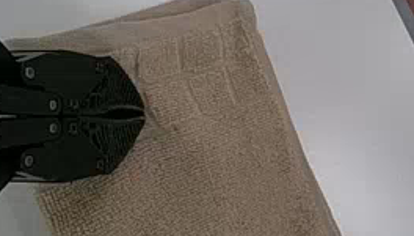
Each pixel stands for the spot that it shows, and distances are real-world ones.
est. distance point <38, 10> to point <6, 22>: 2.7 cm
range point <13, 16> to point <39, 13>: 2.1 cm
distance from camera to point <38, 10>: 31.3 cm
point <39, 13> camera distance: 31.3 cm
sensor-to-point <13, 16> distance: 30.8 cm
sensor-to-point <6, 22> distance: 30.6 cm
